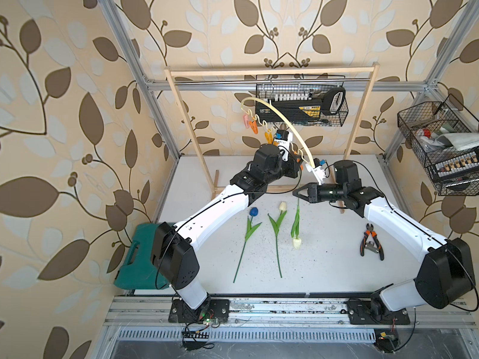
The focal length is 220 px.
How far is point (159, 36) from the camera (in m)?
0.810
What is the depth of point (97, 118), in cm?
72.1
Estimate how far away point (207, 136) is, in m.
1.172
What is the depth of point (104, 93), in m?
0.732
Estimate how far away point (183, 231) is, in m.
0.461
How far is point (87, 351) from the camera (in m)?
0.678
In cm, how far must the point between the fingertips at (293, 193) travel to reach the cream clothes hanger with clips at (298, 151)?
15.8
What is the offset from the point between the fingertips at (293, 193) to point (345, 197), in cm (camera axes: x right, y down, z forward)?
13.5, 0.2, -14.6
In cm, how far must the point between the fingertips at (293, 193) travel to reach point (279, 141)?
20.6
